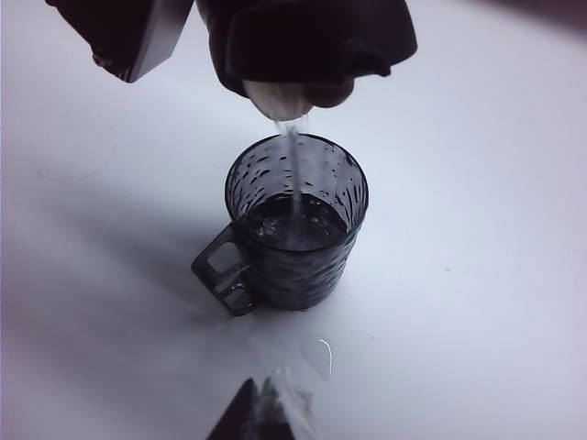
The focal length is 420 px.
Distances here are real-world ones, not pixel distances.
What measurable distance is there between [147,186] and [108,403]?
157 mm

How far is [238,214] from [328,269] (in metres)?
0.061

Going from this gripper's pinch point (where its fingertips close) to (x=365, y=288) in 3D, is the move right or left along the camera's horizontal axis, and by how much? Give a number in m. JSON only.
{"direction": "right", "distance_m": 0.056}

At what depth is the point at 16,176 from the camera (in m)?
0.328

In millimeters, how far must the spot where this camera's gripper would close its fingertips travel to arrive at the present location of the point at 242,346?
184

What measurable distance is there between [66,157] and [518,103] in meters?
0.401

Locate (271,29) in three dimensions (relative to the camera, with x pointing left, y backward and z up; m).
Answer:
(0.009, -0.131, 0.059)

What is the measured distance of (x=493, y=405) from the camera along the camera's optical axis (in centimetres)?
26.1

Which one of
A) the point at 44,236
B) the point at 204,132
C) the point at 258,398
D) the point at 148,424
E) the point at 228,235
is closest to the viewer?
the point at 258,398

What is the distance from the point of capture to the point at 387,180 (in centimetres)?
34.3

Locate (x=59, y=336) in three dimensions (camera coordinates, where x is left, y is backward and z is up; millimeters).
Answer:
(154, -270, -76)

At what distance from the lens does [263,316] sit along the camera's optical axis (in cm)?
28.2

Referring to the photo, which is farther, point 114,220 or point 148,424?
point 114,220

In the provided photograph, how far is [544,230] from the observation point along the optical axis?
325mm

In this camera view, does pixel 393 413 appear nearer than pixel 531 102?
Yes

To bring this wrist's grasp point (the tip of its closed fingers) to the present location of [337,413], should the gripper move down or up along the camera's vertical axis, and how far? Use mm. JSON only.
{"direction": "down", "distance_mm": 82}

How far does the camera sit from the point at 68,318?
10.86 inches

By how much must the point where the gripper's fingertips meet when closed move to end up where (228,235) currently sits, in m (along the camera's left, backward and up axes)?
(0.028, -0.123, 0.029)

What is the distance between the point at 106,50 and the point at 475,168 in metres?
0.293

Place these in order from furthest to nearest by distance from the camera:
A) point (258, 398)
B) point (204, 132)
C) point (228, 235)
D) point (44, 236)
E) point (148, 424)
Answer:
1. point (204, 132)
2. point (44, 236)
3. point (148, 424)
4. point (228, 235)
5. point (258, 398)

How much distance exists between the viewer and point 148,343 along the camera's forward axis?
0.270 meters

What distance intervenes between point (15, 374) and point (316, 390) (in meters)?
0.187

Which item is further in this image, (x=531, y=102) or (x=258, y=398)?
(x=531, y=102)

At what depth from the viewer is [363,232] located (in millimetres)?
318

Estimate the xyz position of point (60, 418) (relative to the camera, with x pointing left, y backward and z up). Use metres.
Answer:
(0.141, -0.247, -0.118)

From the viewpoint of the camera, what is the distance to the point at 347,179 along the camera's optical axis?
24.0 cm

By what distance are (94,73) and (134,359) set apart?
267 mm
